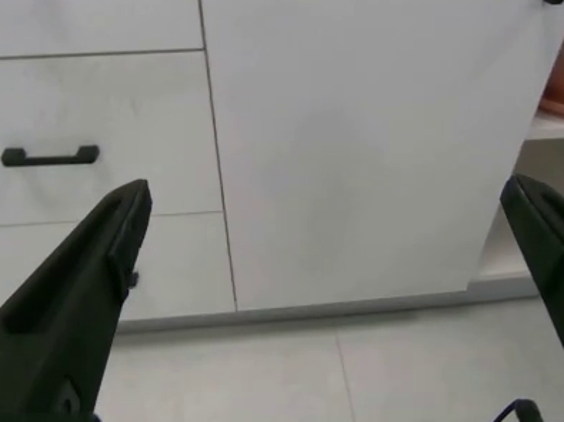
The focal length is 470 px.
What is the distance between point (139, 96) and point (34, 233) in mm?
243

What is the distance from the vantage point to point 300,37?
46.7 centimetres

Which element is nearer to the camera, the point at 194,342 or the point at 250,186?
the point at 250,186

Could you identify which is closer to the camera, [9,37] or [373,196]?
[9,37]

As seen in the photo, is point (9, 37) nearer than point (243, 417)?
Yes

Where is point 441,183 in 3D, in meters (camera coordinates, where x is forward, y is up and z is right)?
(0.601, 0.035, 0.208)

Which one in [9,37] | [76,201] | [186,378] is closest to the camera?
[9,37]

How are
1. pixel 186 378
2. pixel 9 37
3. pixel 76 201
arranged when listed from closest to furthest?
pixel 9 37 → pixel 76 201 → pixel 186 378

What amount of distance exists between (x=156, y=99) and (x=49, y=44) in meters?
0.11

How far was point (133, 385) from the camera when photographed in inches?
29.46

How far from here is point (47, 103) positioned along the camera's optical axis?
49.3 cm

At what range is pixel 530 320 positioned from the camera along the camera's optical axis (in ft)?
2.73

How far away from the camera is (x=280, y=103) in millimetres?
510

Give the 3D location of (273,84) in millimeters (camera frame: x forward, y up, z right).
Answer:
(496, 132, -8)

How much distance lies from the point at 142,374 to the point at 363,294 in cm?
38.1

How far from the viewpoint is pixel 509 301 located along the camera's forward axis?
0.86m

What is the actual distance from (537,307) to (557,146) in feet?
1.23

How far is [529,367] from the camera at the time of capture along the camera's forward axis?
0.77 metres

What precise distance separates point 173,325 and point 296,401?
0.25 m

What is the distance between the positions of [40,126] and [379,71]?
364mm

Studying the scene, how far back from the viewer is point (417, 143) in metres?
0.56

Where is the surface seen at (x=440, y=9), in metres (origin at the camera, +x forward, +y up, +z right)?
(0.461, 0.199, 0.157)

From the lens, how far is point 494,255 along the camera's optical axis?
79.1 cm
